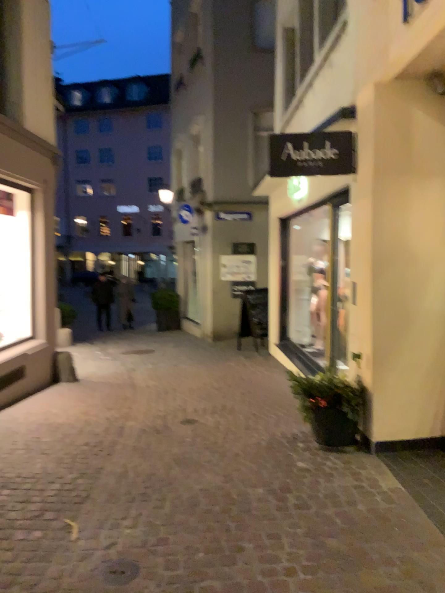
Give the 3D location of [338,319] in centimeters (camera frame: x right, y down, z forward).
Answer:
(113, 29, 477)

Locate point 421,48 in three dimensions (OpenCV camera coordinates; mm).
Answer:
(1196, -1442, 2951)

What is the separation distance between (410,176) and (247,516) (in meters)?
2.73

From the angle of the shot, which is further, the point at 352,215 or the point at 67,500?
the point at 352,215

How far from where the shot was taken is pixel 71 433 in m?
4.49

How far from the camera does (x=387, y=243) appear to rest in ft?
12.6

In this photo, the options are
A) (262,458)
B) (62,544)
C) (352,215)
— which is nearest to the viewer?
(62,544)

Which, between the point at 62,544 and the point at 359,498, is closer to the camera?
the point at 62,544

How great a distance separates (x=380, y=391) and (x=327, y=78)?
2946mm

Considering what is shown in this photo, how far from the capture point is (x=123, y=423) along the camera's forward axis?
188 inches

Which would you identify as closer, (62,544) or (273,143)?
(62,544)

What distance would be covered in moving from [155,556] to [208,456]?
1.44 metres

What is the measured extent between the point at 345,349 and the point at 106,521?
2.60 metres

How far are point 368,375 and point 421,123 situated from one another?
200 cm

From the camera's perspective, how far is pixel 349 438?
13.2ft

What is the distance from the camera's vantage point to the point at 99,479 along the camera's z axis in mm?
3473

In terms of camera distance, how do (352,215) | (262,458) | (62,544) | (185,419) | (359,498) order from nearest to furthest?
(62,544), (359,498), (262,458), (352,215), (185,419)

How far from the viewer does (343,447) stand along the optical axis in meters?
4.00

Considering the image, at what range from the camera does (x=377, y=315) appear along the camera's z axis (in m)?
3.87

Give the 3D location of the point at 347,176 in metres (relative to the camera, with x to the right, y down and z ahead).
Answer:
(1.15, -1.04, 4.49)

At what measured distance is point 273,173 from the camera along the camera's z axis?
14.7 feet

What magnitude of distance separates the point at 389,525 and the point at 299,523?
492mm

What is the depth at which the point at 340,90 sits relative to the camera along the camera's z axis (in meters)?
4.42
